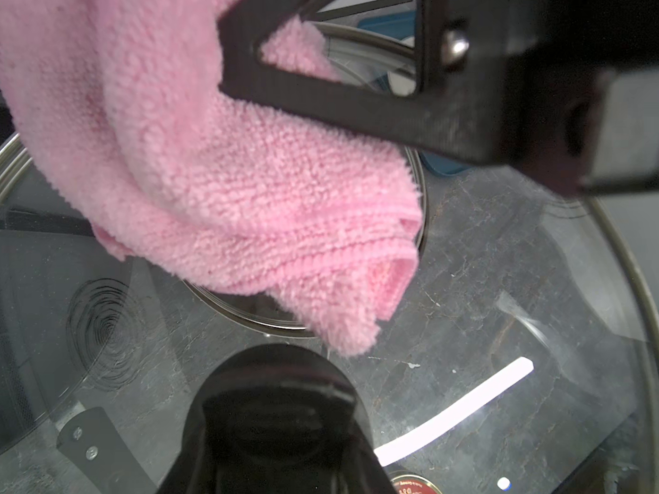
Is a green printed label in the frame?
nope
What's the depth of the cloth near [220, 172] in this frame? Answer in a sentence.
Its depth is about 7.5 centimeters.
